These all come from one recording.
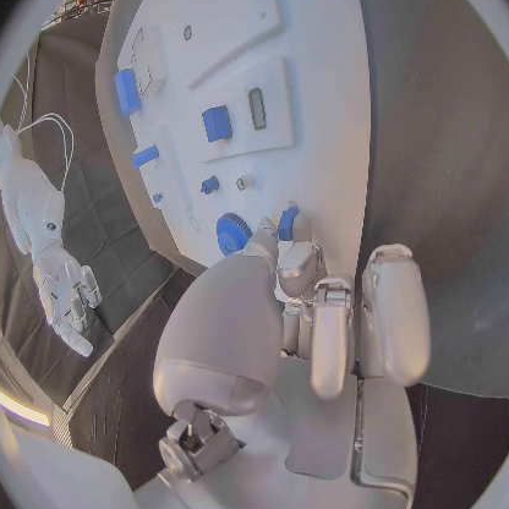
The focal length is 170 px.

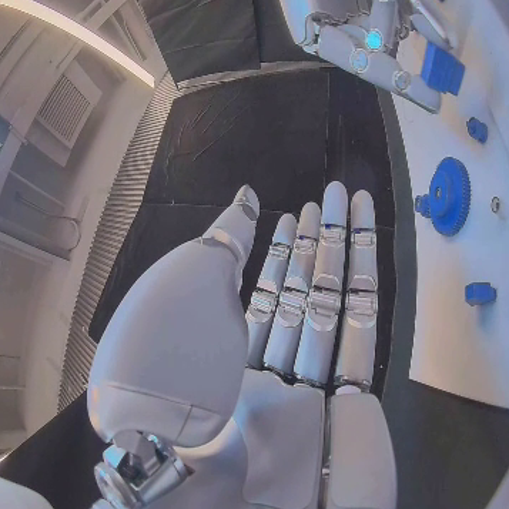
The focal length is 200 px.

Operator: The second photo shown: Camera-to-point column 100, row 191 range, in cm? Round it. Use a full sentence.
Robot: Seen from the camera, point column 100, row 191 lies at a depth of 124 cm.
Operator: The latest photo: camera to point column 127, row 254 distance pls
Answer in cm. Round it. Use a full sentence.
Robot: Seen from the camera, point column 127, row 254 lies at a depth of 92 cm.
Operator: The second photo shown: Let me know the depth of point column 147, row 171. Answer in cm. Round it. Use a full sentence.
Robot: The depth of point column 147, row 171 is 110 cm.
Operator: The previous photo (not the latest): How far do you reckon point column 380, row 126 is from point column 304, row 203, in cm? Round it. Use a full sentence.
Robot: The 3D distance between point column 380, row 126 and point column 304, row 203 comes to 8 cm.
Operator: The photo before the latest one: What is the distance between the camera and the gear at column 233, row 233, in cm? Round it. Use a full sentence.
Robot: The scene depth at the gear at column 233, row 233 is 19 cm.
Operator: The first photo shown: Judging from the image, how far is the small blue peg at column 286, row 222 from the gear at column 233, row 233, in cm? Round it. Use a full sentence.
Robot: Measured point to point, the small blue peg at column 286, row 222 and the gear at column 233, row 233 are 8 cm apart.
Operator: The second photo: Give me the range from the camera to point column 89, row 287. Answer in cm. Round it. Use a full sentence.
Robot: From where the picture was taken, point column 89, row 287 is about 101 cm away.
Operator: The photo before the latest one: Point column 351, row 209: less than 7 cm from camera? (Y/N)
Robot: N
